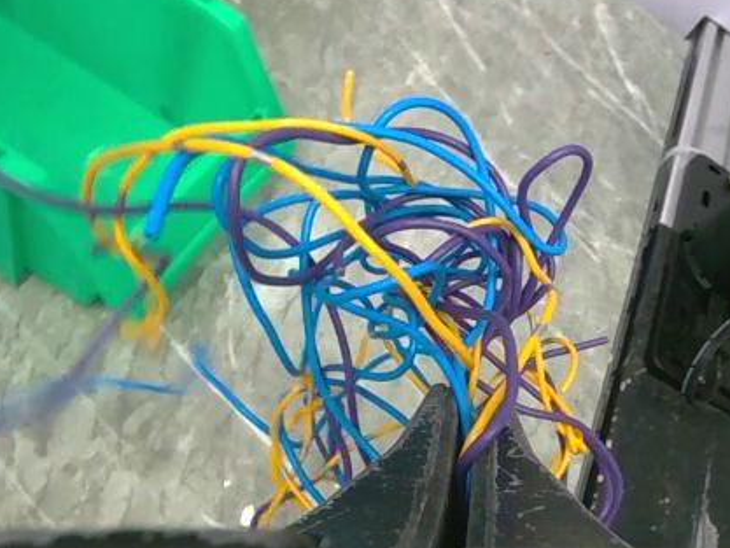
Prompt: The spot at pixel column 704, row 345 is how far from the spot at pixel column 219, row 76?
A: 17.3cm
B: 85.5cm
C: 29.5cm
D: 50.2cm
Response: C

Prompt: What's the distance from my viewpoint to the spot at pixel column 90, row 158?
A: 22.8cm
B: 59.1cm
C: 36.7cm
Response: C

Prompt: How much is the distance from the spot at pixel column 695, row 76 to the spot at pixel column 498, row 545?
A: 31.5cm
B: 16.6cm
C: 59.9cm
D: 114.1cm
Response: C

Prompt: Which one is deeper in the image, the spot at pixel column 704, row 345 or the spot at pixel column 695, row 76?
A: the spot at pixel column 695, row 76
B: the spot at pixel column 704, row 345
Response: A

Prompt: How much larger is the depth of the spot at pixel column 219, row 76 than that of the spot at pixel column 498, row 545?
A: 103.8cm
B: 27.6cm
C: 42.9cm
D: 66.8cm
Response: B

